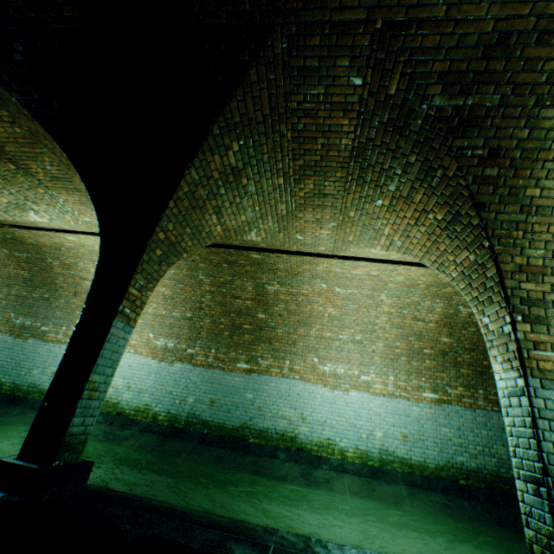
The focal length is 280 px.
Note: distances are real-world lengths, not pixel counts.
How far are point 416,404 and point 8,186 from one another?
1035 cm

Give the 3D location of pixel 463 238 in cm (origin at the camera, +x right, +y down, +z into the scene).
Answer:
(233, -48, 346)

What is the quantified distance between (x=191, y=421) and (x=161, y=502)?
471 centimetres

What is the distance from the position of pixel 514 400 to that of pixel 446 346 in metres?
4.98

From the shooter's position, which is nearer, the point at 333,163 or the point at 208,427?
the point at 333,163

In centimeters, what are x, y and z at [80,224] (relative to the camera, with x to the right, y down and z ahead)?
(-473, -126, 669)

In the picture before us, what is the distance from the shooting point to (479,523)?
5.45m

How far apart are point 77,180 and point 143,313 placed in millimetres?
4552

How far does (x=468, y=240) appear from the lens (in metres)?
3.40

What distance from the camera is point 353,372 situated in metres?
7.55

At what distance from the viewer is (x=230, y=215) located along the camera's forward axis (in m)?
4.70

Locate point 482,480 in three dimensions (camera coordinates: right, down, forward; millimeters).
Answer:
(4723, 4683, 6363)

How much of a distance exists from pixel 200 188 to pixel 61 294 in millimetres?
8079

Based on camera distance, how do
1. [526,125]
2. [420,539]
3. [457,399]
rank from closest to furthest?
[526,125] → [420,539] → [457,399]

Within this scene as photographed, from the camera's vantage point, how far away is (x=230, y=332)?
821 cm

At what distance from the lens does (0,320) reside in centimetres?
917

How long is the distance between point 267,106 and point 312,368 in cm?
644

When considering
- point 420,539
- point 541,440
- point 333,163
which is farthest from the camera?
point 420,539

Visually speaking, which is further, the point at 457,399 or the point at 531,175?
the point at 457,399

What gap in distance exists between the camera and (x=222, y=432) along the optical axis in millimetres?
7246

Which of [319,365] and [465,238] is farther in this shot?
[319,365]

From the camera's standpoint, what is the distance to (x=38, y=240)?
777 cm

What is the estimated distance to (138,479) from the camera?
512 cm
